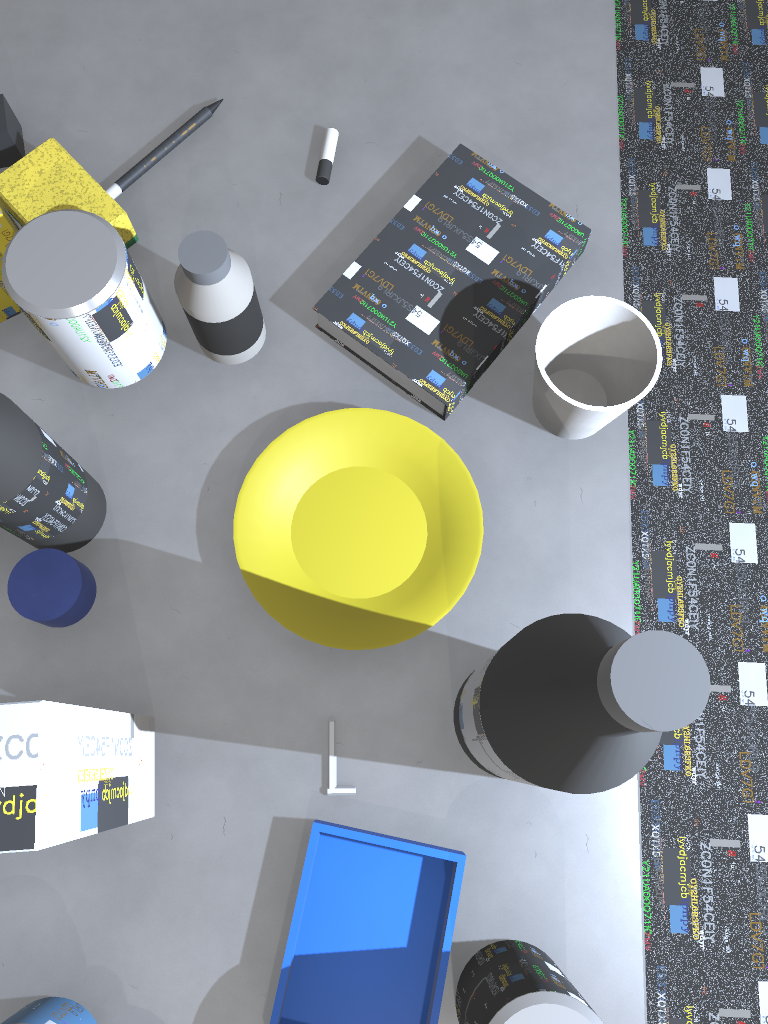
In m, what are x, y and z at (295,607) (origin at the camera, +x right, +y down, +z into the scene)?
(-0.057, 0.061, 0.552)

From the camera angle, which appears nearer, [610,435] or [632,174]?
[610,435]

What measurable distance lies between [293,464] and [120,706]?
0.192 meters

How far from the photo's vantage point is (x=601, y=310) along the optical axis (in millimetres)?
548

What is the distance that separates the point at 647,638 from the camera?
263mm

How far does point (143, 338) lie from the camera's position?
572 mm

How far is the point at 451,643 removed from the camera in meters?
0.562

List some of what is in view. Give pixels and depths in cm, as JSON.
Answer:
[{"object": "book", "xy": [451, 280], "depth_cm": 60.1}, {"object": "battery", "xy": [327, 156], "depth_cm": 64.9}]

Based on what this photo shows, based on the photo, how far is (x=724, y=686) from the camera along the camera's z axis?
3.818 ft

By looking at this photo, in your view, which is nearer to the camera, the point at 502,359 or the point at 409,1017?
the point at 409,1017

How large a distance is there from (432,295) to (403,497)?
14.2 centimetres

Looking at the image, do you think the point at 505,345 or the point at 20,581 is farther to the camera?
the point at 505,345

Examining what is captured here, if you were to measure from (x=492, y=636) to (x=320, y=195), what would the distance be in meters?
0.353

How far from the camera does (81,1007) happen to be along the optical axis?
0.497m

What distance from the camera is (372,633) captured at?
54.6cm

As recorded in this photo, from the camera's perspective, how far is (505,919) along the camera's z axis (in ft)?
1.700

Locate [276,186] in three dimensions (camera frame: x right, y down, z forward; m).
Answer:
(-0.081, -0.246, 0.654)

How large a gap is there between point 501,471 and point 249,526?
0.175m
